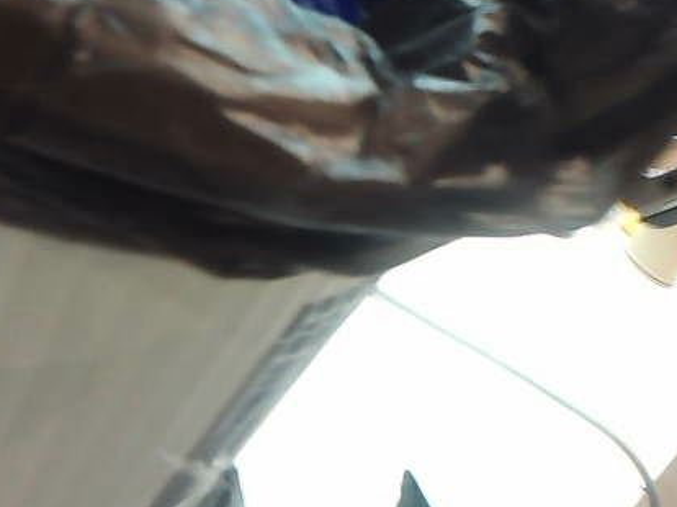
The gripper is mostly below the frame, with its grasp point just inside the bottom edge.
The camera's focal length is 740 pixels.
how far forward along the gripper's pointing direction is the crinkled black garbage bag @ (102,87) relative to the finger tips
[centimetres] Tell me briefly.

Approximately 2.4 cm.

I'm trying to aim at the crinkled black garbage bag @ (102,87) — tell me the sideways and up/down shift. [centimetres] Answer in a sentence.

The offset is 2.7 cm left and 4.6 cm up.

